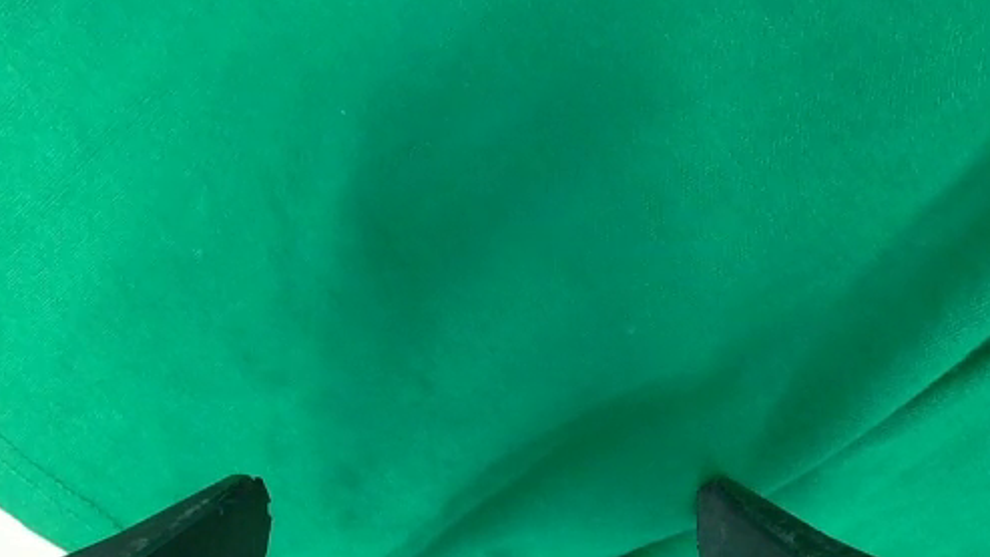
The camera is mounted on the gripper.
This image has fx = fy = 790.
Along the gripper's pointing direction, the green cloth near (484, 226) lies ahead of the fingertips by 3.6 centimeters.
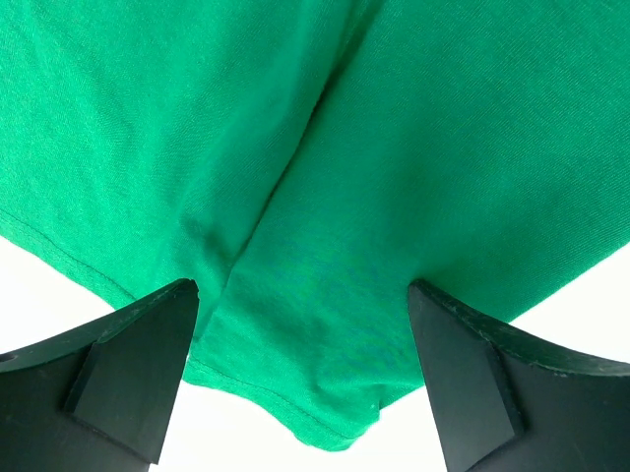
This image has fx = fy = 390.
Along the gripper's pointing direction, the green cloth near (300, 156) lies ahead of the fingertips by 1.9 centimeters.
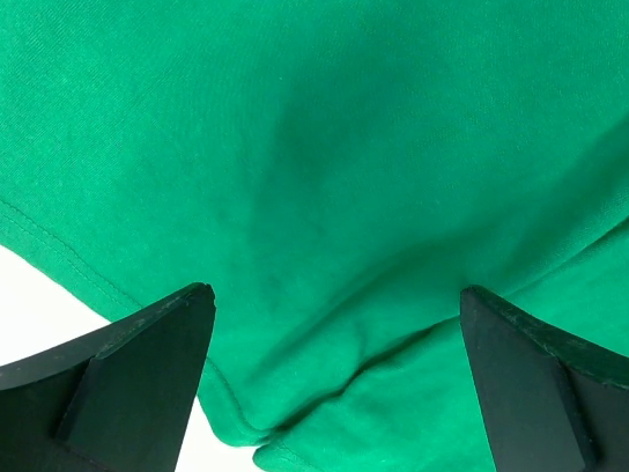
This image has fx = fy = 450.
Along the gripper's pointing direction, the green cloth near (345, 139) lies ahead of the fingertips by 4.1 centimeters.
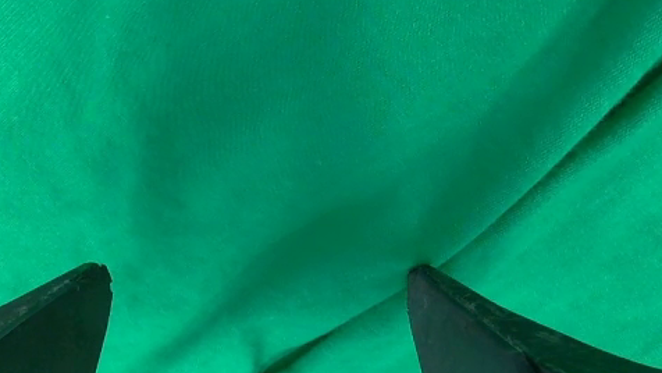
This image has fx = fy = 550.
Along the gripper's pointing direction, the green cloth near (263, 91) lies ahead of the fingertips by 3.0 centimeters.
